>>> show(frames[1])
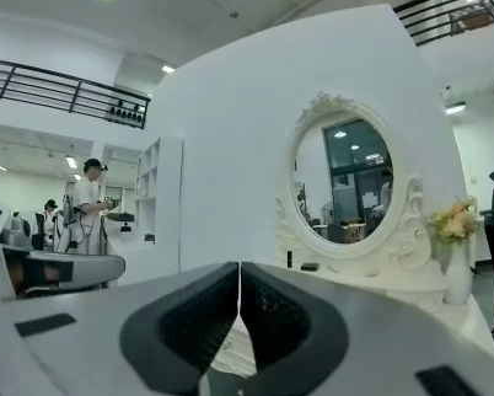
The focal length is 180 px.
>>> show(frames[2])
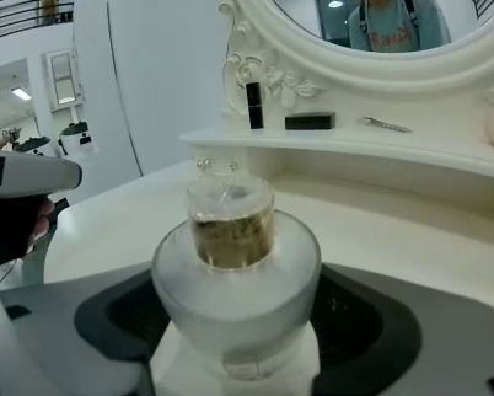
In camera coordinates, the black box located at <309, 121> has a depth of 0.22 meters.
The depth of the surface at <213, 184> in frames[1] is 1.41 meters.
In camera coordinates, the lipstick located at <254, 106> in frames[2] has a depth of 0.27 meters.
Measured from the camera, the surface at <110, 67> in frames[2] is 0.91 meters away.
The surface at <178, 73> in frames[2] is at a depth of 0.50 meters.
